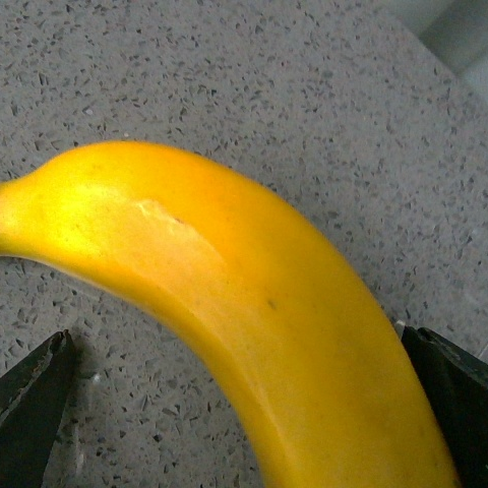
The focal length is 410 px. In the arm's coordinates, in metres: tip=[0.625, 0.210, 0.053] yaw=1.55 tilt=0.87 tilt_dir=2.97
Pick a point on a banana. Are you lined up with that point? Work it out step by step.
Banana: pixel (151, 223)
Going straight down, the gripper lands at: (223, 339)
Error right in the picture ≈ -0.020 m
Error up in the picture ≈ 0.020 m
Picture right, in the arm's axes = (cos(yaw), sin(yaw)) = (cos(1.55), sin(1.55)) = (0.021, 1.000)
Picture up, in the arm's axes = (-sin(yaw), cos(yaw)) = (-1.000, 0.021)
Move = error right × picture right + error up × picture up = -0.020 × (0.021, 1.000) + 0.020 × (-1.000, 0.021) = (-0.020, -0.020) m
New position = tip + move = (0.625, 0.210) + (-0.020, -0.020) = (0.605, 0.190) m
Distance to move = √((-0.020)² + (-0.020)²) = 0.028 m
Lined up (within 0.02 m)? 0.028 ≥ 0.02, so no
